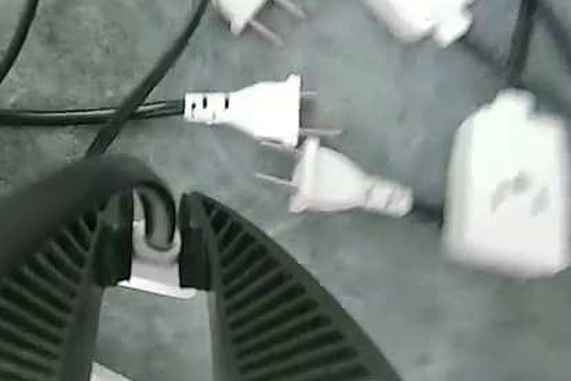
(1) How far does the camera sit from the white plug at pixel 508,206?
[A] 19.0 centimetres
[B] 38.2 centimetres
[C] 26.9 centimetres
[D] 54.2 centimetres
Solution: A
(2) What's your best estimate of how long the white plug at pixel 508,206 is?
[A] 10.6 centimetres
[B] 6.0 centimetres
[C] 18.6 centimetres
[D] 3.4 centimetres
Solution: B
